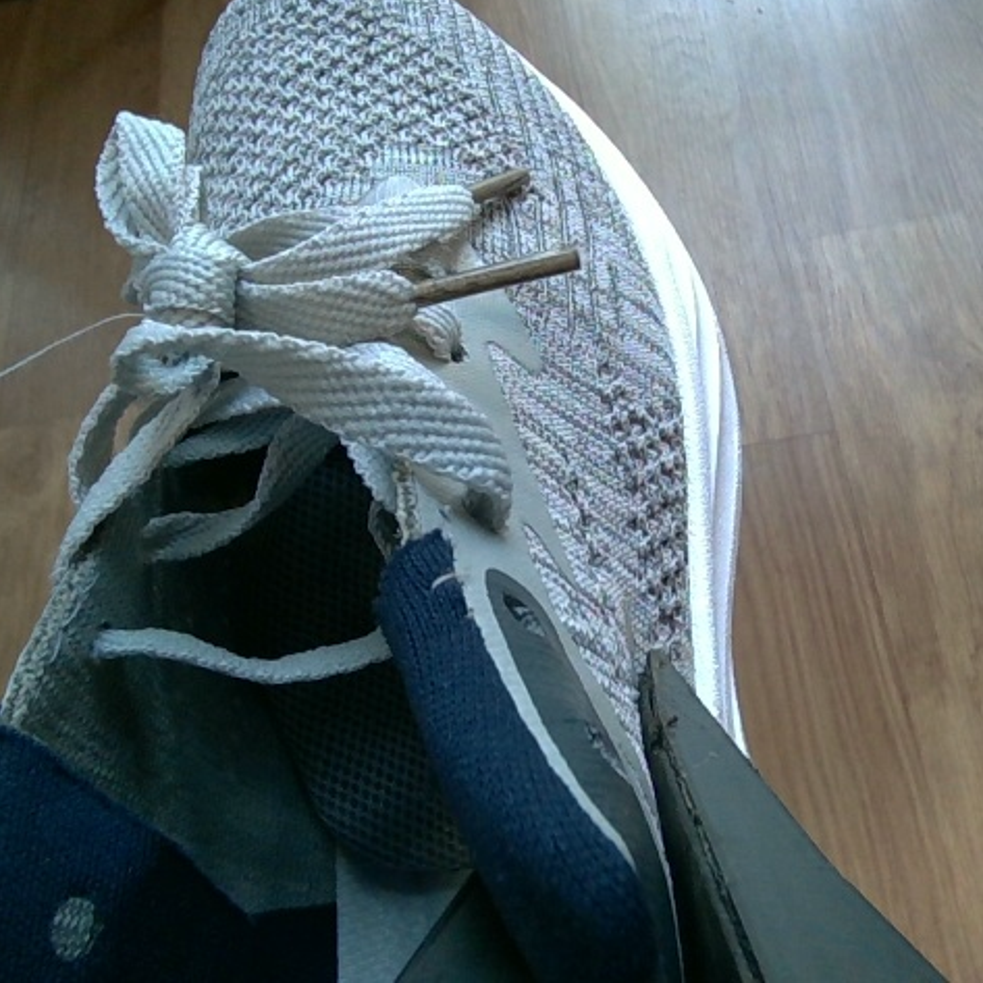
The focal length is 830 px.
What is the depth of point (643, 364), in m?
0.128
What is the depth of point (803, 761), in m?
0.456
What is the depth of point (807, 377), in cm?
52.6
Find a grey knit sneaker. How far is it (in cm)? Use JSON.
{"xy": [441, 707], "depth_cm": 6.8}
